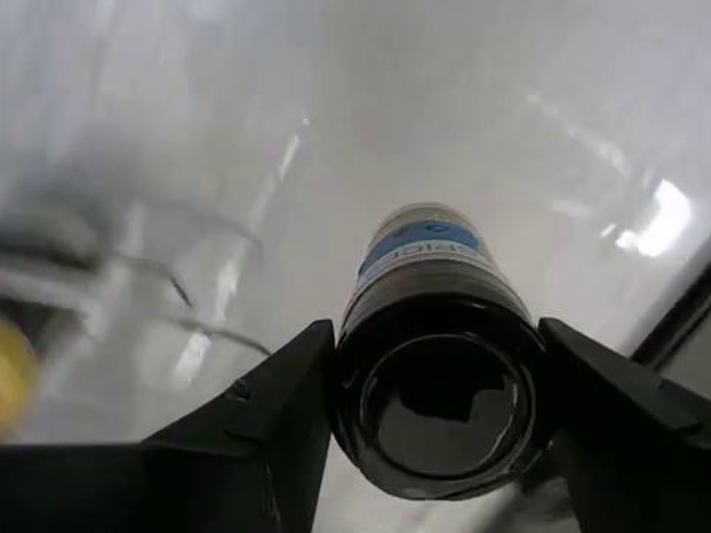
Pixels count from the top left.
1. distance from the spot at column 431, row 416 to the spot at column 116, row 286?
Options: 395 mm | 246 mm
246 mm
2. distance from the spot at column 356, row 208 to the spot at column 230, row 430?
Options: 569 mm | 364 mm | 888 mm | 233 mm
233 mm
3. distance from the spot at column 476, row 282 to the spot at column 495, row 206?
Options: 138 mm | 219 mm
219 mm
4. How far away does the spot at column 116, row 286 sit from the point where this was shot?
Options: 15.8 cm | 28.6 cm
28.6 cm
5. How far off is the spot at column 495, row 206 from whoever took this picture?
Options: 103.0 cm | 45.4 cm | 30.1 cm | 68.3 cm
30.1 cm
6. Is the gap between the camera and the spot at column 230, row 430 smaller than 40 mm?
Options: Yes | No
No
